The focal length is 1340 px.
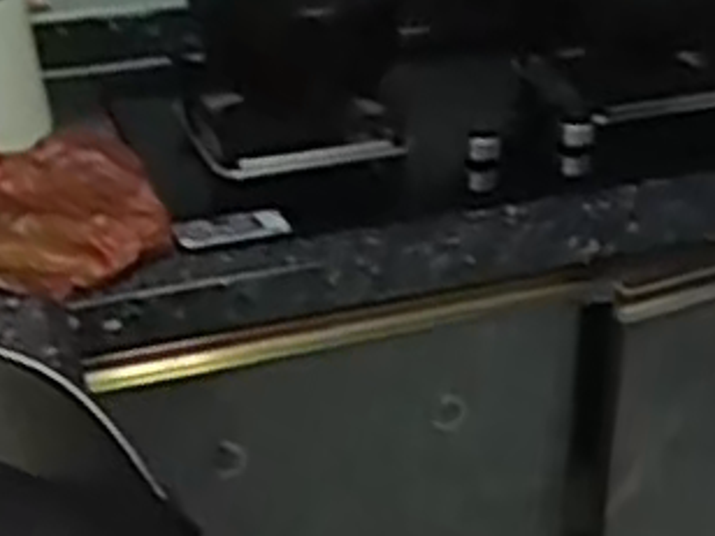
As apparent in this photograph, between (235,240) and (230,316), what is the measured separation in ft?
0.222

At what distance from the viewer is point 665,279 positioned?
4.045ft

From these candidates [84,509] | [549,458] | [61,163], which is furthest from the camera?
[549,458]

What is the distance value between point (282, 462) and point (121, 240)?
0.940 feet

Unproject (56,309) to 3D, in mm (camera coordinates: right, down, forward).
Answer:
(-244, 34, 1081)

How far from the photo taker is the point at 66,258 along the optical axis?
110.2 cm

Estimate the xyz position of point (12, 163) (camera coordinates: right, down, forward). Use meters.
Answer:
(-0.285, -0.086, 1.100)

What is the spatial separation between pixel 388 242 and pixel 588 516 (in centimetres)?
46.6

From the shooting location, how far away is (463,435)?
4.311 feet

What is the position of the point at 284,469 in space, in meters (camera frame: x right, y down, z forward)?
(-0.069, 0.191, 1.267)

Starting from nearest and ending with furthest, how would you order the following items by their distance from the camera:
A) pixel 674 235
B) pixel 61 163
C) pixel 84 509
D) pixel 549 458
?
pixel 84 509 → pixel 61 163 → pixel 674 235 → pixel 549 458

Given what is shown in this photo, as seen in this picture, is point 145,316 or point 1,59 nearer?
point 145,316

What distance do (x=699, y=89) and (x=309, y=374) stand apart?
0.539 m

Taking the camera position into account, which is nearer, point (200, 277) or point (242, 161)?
point (200, 277)

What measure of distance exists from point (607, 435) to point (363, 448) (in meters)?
0.266

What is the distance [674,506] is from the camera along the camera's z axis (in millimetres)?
1490

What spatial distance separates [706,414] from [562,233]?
33.0cm

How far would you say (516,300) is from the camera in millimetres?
1217

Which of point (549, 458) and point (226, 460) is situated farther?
point (549, 458)

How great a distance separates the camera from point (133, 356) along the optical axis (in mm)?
1130

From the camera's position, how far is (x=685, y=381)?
53.76 inches

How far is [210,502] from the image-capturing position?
1260 millimetres

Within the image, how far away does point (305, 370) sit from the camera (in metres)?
1.204
